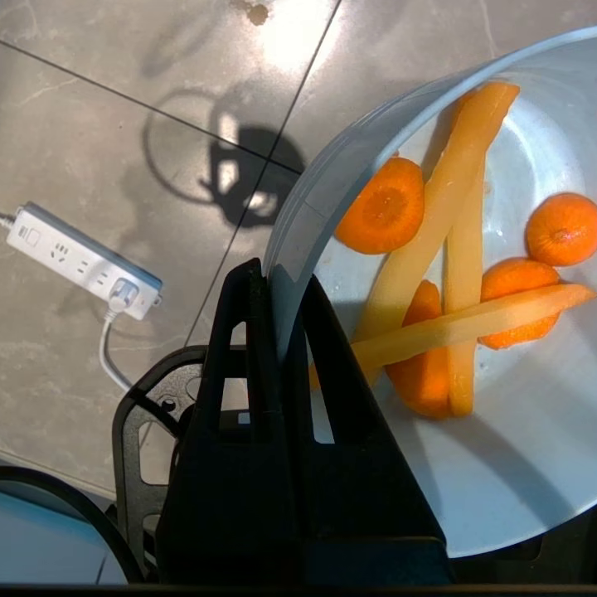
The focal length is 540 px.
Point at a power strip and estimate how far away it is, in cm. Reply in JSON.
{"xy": [44, 237], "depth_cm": 71.2}
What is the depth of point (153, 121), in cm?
67.8
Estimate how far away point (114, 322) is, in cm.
78.9
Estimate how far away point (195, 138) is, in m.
0.68
